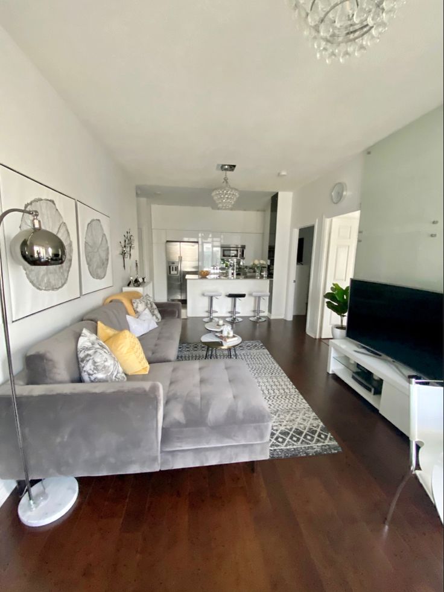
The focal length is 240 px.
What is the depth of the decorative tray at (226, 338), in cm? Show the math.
Edge pixels: (216, 337), (241, 338)
Physical size: about 28.2 cm
Apparent size = sqrt((241 - 216)^2 + (338 - 337)^2) = 25 px
Distance from the camera = focal length * physical size / apparent size = 240 * 28.2 / 25 = 270.7 cm
